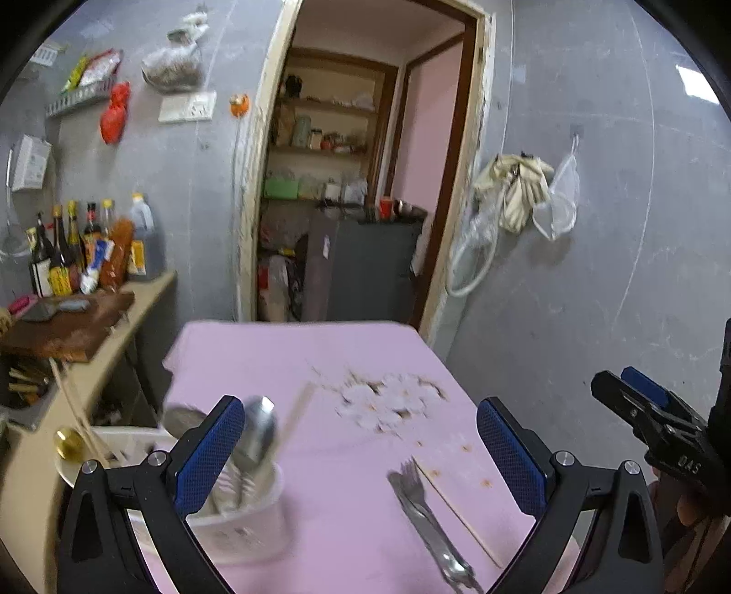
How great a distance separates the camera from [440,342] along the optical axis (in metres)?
1.172

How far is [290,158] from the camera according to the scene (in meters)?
1.809

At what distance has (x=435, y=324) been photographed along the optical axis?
1123mm

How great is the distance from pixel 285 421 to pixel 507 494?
0.315 metres

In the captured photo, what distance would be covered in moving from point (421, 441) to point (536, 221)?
681mm

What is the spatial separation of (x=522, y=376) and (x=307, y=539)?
0.828m

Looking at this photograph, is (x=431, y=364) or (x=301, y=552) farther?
(x=431, y=364)

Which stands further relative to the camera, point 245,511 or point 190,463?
point 245,511

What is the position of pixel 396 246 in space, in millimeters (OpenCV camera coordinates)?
(174, -351, 1331)

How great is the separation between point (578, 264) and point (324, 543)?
32.84 inches

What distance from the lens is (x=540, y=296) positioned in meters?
0.738

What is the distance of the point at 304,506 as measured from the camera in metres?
0.249

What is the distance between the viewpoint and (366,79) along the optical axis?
162.6 cm

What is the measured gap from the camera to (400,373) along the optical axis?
0.496 metres

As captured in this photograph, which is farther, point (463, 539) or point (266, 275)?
point (266, 275)

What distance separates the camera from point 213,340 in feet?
1.504

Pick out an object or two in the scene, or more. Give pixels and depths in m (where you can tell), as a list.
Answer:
- cutting board (64, 325)
- metal fork (415, 491): 0.280 m
- kitchen counter (119, 331): 0.411 m
- single chopstick (461, 517): 0.249 m
- doorway (366, 192): 1.941 m
- pink tablecloth (320, 366): 0.477 m

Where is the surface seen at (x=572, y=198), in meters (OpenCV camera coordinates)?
(0.570, -0.325, 0.546)
